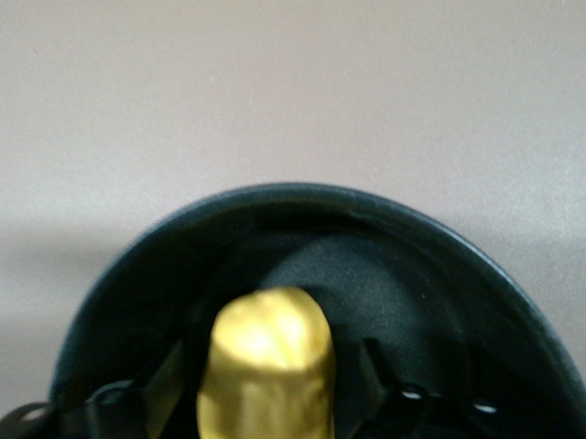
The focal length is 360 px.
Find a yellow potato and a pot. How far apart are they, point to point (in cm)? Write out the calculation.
Yellow potato: pixel (268, 367), depth ≈ 14.7 cm
Pot: pixel (421, 302), depth ≈ 17.5 cm
Difference across the image ≈ 7.7 cm
Depth difference = 17.5 - 14.7 = 2.8 cm
Distance = √(difference across the image² + depth difference²) = √(7.7² + 2.8²) = 8.2 cm
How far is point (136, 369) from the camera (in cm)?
15.3
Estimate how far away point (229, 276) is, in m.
0.20
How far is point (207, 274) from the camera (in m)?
0.19
